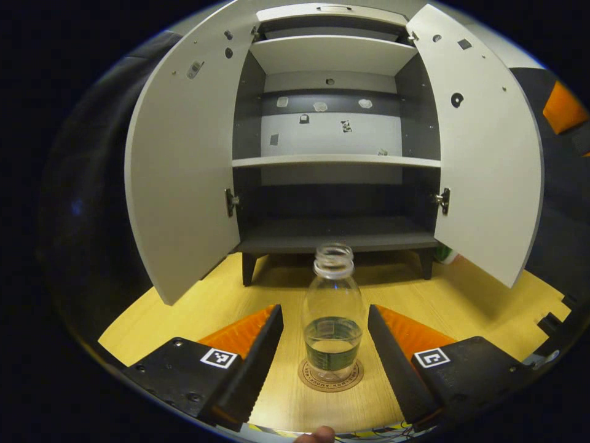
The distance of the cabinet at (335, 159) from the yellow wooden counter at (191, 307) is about 49.5 centimetres.
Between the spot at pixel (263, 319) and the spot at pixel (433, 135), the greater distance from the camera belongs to the spot at pixel (433, 135).
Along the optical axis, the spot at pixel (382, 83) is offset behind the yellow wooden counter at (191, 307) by 11.0 centimetres.
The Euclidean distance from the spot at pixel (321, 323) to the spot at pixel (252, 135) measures 57.7 centimetres.
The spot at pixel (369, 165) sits 58.4 centimetres from the camera.
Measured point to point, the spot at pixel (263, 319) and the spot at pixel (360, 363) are 23.0 centimetres apart.
